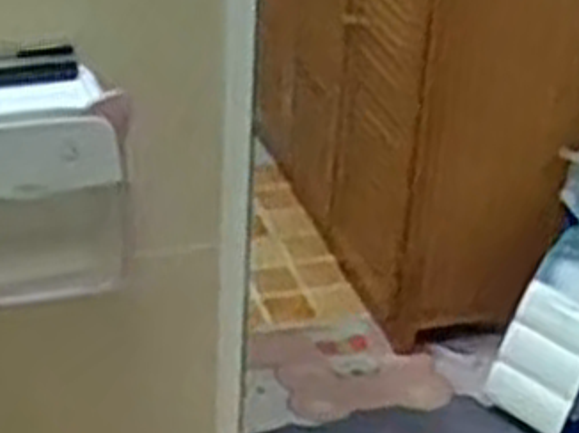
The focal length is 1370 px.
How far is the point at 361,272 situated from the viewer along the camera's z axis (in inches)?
89.12

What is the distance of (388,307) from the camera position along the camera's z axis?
2286mm

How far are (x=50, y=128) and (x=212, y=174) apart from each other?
10.26 inches

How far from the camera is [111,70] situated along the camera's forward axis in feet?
4.87

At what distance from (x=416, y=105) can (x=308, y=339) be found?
1.382 feet

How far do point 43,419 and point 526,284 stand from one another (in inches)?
32.16

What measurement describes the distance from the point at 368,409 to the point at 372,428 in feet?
0.13

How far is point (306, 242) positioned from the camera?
7.962 ft

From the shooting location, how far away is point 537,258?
204.5cm

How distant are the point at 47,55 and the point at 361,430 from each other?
35.74 inches

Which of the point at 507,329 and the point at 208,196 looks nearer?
the point at 208,196

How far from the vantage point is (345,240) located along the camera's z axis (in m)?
2.31

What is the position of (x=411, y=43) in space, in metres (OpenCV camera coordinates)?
(0.180, -0.257, 2.022)

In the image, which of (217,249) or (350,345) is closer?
(217,249)

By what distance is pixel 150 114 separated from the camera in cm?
149.0

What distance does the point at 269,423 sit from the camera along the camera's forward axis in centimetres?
205.7

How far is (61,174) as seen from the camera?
4.352ft

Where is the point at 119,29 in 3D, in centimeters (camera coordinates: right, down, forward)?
(-18.1, -20.0, 146.0)

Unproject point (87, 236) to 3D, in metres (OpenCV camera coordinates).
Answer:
(-0.208, 0.021, 1.413)

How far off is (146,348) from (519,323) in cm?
69.6
